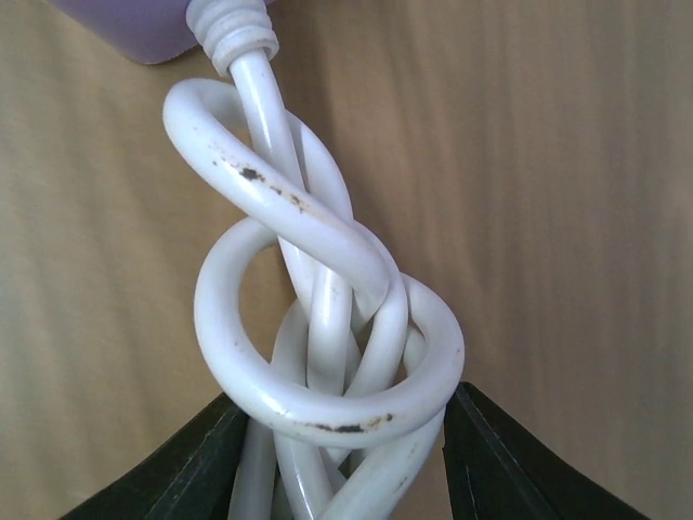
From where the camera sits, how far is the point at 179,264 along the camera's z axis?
0.300 ft

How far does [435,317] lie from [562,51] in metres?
0.086

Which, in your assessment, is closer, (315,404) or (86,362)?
(315,404)

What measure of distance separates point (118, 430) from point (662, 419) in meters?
0.154

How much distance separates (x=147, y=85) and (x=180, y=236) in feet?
0.106

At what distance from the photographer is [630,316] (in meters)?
0.126

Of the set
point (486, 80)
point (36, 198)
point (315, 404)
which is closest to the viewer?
point (315, 404)

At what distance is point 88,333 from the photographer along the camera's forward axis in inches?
3.44

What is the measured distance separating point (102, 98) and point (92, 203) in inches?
0.85

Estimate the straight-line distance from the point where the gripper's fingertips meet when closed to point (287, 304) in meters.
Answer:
0.027

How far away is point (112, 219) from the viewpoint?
0.287ft

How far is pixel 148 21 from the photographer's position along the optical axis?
0.073m

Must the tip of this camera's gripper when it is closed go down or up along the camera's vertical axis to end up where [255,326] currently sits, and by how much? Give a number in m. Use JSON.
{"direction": "up", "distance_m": 0.018}

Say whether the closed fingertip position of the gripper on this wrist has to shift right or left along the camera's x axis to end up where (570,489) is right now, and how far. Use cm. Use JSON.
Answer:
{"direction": "right", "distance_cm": 2.7}

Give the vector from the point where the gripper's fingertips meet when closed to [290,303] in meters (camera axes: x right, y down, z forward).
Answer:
(-0.014, -0.023, 0.003)

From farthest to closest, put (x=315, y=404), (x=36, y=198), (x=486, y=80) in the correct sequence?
(x=486, y=80), (x=36, y=198), (x=315, y=404)

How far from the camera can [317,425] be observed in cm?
6.0

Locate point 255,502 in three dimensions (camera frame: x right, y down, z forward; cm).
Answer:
(-1.7, 4.4, 7.7)

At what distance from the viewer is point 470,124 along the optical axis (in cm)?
10.8

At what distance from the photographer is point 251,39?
72 mm

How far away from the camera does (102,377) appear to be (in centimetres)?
8.9

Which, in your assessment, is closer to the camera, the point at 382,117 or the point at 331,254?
the point at 331,254

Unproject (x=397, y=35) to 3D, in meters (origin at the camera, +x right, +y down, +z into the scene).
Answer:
(0.012, -0.055, 0.102)

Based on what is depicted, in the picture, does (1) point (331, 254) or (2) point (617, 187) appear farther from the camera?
(2) point (617, 187)

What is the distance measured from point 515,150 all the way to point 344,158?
0.047 metres

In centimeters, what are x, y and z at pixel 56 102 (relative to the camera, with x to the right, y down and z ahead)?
(-5.8, -3.2, 8.4)

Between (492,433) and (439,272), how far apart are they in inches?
1.89
